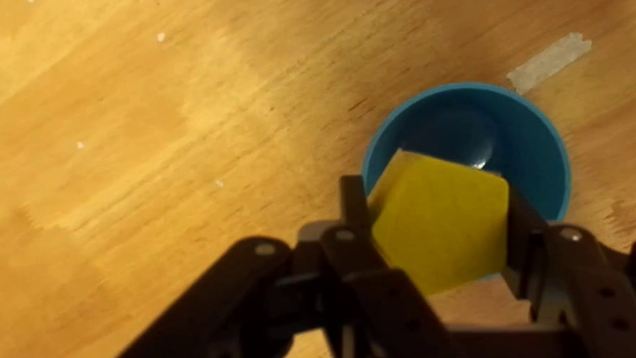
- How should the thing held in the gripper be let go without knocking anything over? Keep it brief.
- Center it over the opening, lower it, then release gently.
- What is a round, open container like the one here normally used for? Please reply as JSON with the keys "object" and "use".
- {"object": "round open container", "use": "holding food, drink or small items"}
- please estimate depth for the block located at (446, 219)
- 146mm
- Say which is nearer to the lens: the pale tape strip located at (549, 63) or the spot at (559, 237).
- the spot at (559, 237)
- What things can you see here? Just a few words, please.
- Yellow block, blue round container, tape strip, black gripper, wooden surface
